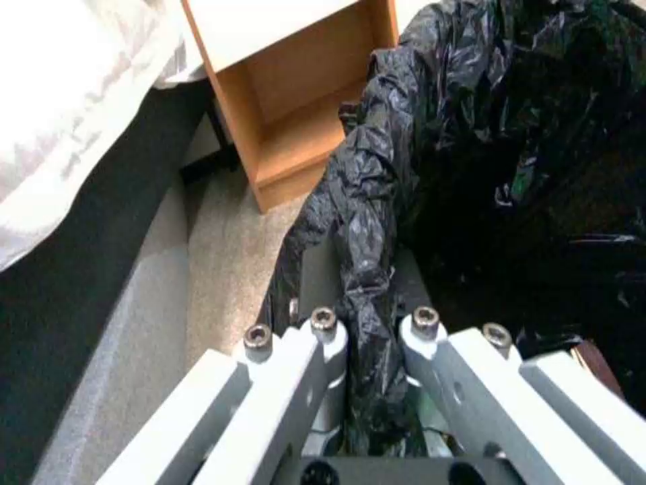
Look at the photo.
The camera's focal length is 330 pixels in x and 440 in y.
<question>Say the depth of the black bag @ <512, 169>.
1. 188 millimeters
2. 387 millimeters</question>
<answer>1.</answer>
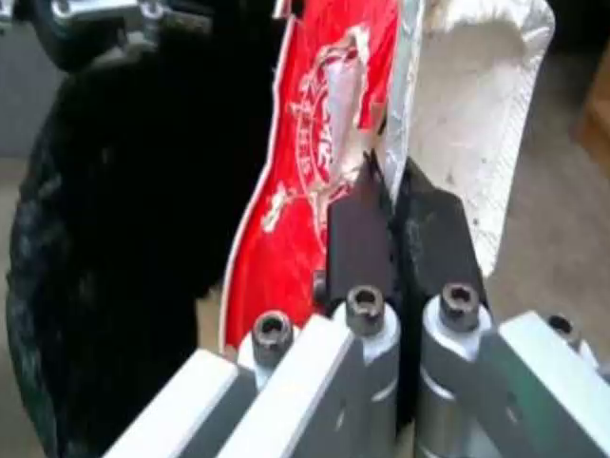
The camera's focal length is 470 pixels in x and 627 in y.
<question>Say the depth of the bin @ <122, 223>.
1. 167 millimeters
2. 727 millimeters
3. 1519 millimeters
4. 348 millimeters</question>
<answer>4.</answer>
